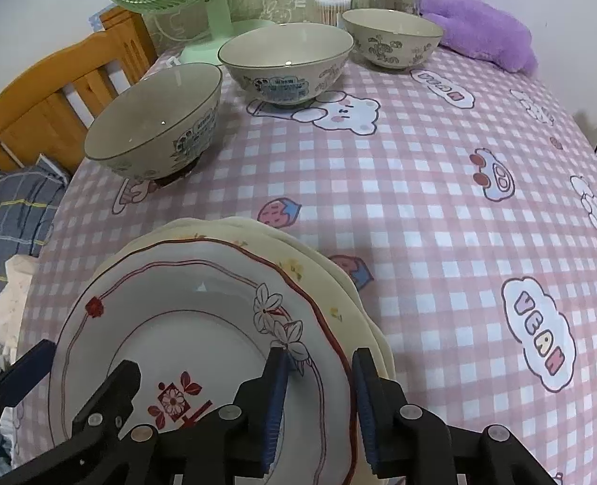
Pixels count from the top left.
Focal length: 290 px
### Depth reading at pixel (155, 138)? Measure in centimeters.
16.6 cm

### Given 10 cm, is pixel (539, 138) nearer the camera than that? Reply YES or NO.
NO

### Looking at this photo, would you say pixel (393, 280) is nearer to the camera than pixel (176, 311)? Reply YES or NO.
NO

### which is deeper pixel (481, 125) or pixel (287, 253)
pixel (481, 125)

